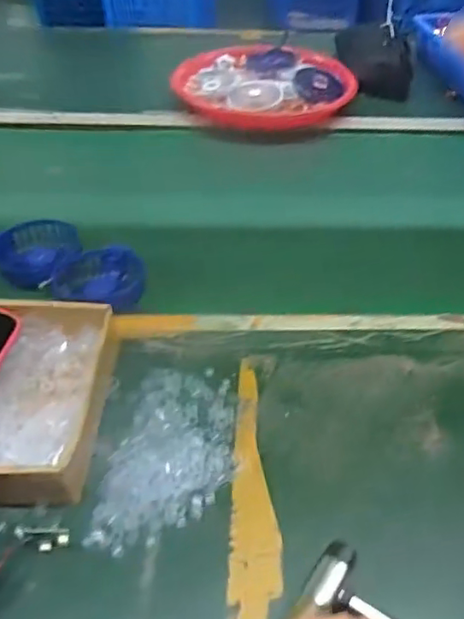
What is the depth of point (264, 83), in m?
0.944
